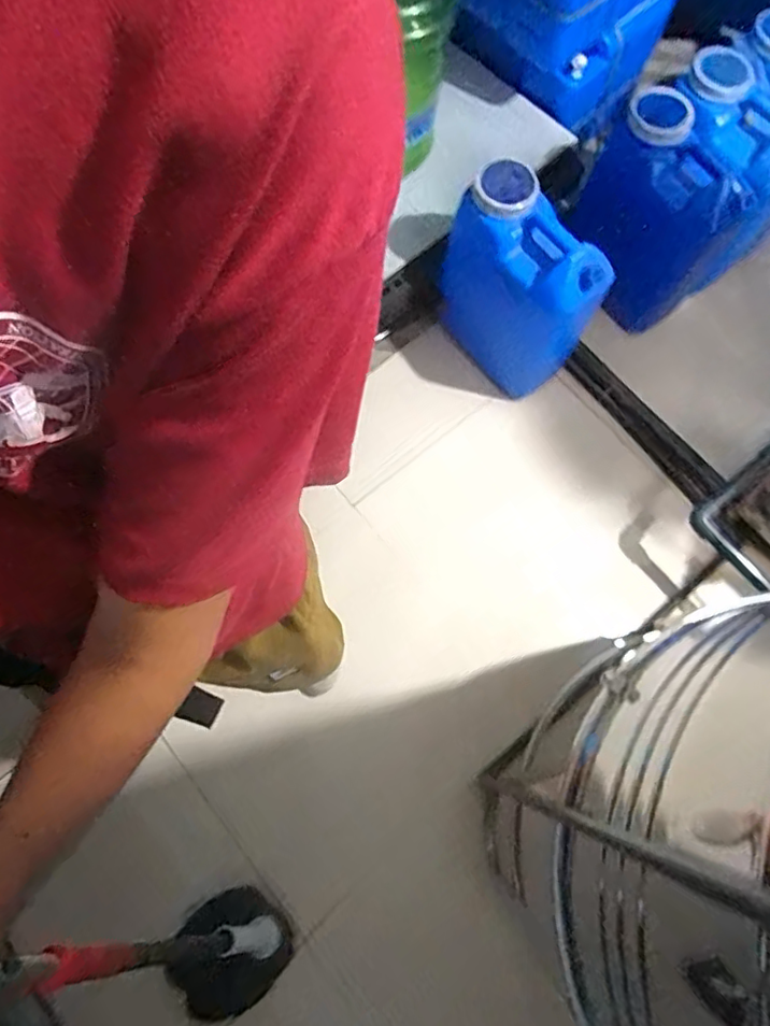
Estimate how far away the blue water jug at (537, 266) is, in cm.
135.7
